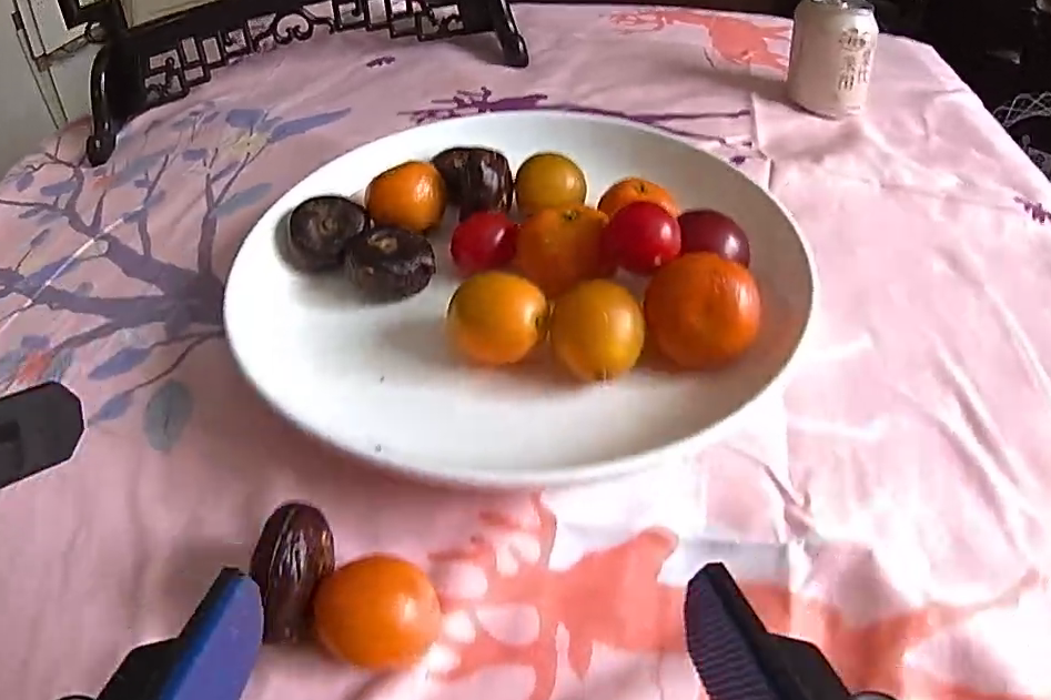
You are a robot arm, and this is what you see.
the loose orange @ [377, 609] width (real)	3.8 cm
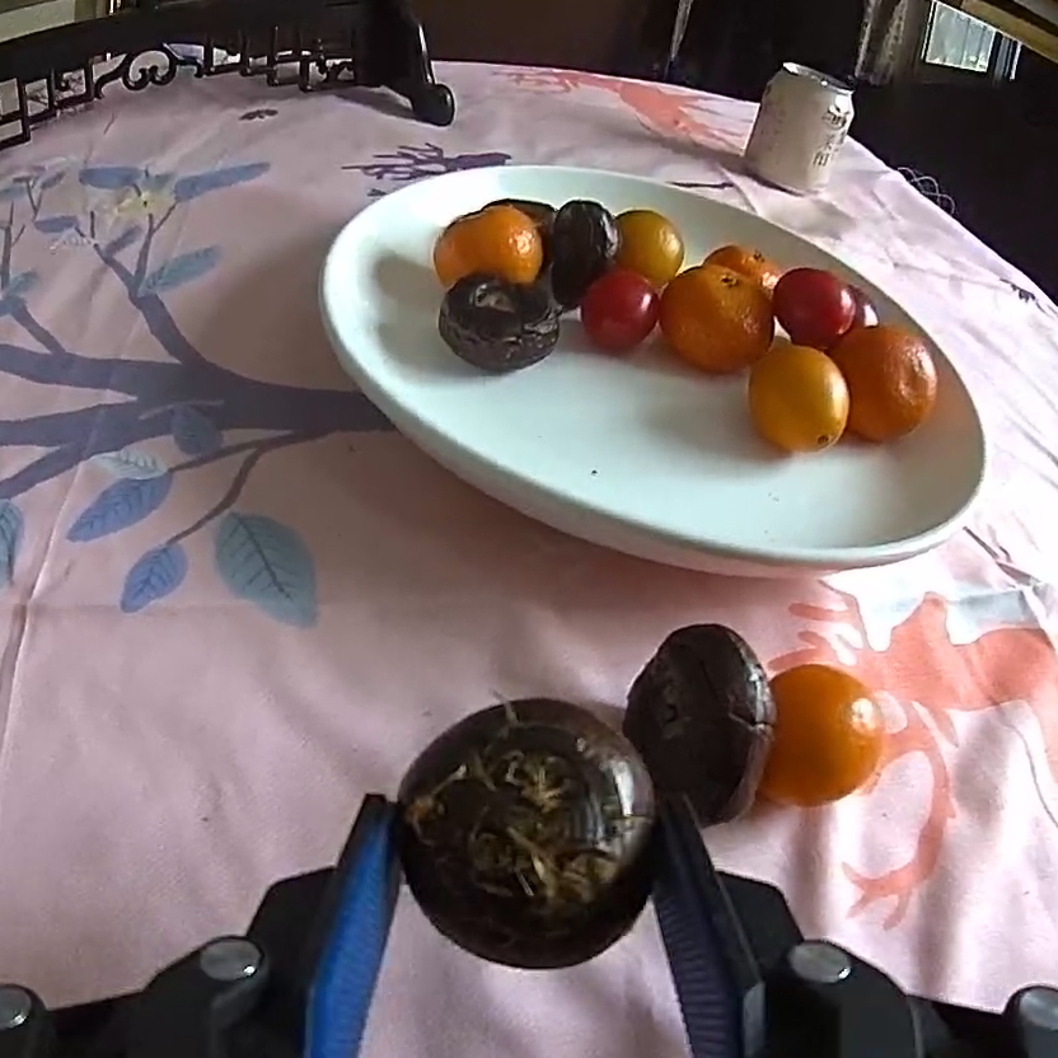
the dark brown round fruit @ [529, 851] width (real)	3.8 cm
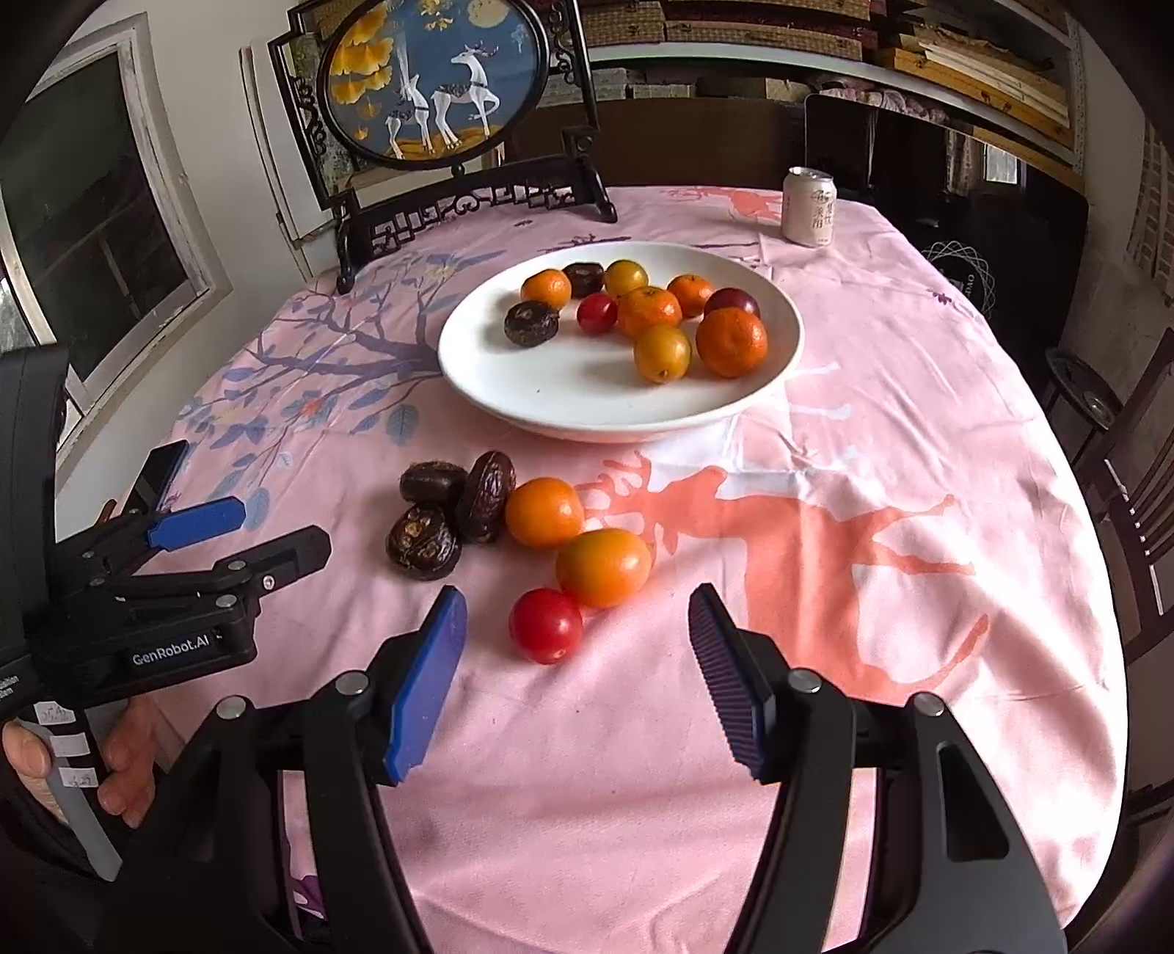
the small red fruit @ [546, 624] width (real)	3.0 cm
